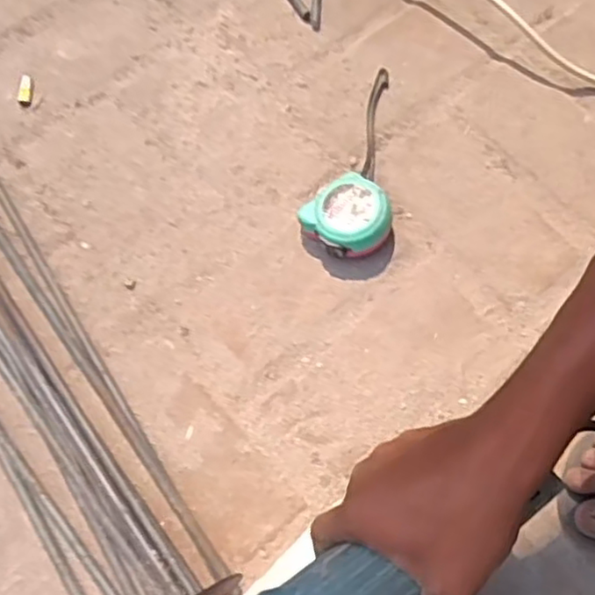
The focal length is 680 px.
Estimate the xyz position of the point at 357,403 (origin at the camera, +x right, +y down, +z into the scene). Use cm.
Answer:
(4.9, 8.4, 53.5)

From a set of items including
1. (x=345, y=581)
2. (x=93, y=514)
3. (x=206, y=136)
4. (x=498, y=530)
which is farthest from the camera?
(x=206, y=136)

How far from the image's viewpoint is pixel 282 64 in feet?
2.223

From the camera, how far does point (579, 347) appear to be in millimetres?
310

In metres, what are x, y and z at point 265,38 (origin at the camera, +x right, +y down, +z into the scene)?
(-0.027, -0.252, 0.693)

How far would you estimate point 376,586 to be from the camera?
0.344 metres

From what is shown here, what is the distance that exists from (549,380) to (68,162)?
50.2 cm

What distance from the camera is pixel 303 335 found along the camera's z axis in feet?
1.852

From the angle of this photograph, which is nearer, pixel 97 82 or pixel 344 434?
pixel 344 434

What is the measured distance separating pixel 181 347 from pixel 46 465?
13.3cm

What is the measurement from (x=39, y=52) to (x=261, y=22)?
21.5 cm

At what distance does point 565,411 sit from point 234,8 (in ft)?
1.826

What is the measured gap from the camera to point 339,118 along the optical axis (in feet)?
2.112

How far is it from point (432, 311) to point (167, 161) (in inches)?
11.01

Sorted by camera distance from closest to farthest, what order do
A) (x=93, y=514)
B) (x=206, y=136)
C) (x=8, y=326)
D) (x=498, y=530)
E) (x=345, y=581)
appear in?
1. (x=498, y=530)
2. (x=345, y=581)
3. (x=93, y=514)
4. (x=8, y=326)
5. (x=206, y=136)

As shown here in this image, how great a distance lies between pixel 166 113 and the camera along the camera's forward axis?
67.3 centimetres

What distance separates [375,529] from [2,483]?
12.79 inches

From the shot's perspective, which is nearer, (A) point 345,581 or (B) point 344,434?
(A) point 345,581

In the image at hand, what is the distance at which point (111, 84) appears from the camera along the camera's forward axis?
0.695 m

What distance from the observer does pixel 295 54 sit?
2.231 feet

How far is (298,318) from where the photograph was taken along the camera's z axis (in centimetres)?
57.1

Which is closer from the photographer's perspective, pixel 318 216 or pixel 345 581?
pixel 345 581

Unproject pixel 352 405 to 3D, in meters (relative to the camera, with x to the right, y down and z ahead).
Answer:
(0.045, 0.086, 0.534)
